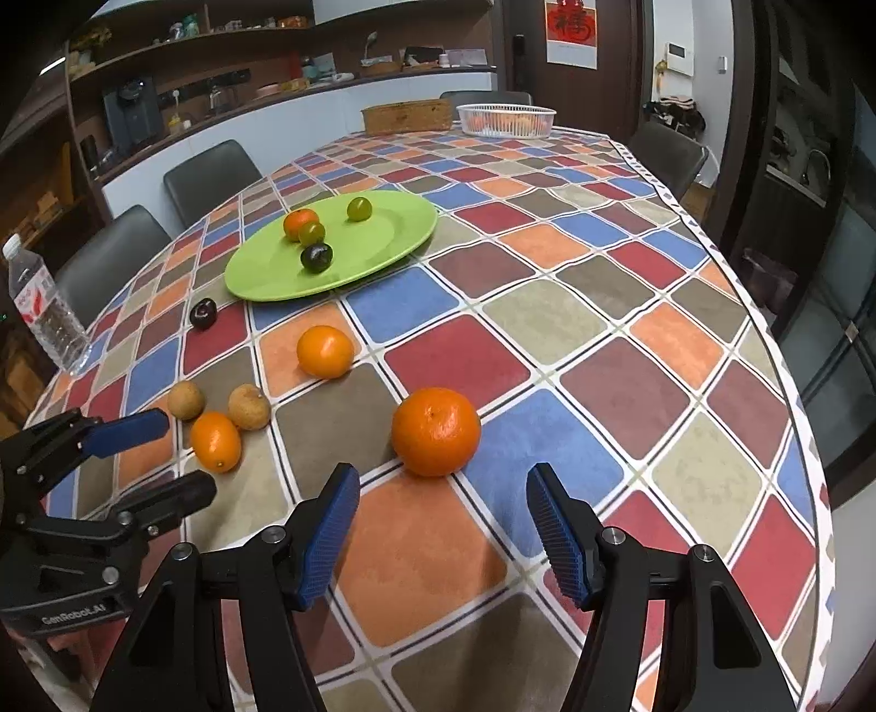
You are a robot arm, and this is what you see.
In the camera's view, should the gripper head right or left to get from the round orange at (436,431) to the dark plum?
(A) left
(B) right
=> A
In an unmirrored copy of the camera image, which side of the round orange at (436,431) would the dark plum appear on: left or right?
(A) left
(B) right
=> A
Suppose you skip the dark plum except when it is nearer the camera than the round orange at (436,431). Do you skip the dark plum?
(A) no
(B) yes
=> B
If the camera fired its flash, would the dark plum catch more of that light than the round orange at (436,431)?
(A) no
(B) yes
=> A
